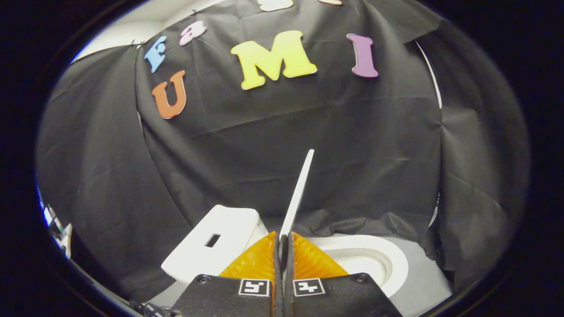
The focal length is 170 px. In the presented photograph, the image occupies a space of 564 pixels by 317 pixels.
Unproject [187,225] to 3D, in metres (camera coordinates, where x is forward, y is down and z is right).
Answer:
(1.155, 0.639, -0.814)

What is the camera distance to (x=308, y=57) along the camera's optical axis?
2.245ft

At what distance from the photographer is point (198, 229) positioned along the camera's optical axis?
0.45m

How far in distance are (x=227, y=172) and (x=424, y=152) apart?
1.25 metres

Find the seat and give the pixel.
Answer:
(389, 261)

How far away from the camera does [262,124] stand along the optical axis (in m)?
0.89

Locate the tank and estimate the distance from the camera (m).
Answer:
[228,232], 0.433 m

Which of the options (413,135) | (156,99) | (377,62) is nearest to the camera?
(377,62)

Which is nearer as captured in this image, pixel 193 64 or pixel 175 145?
pixel 193 64

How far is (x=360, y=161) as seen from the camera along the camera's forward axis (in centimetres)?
88.3

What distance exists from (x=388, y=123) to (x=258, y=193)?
95.4cm

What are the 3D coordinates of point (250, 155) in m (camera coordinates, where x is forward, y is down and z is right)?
(0.987, -0.024, -0.190)

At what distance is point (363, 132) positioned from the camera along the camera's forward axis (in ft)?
2.66

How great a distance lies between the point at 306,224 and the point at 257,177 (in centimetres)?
55.0

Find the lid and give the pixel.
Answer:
(298, 193)

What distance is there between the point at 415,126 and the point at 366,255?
77.5cm

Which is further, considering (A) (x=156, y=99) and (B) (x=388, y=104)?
(A) (x=156, y=99)

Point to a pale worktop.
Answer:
[423,289]

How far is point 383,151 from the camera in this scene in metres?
0.82

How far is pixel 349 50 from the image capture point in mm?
621

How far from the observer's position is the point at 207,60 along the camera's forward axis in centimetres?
76.1
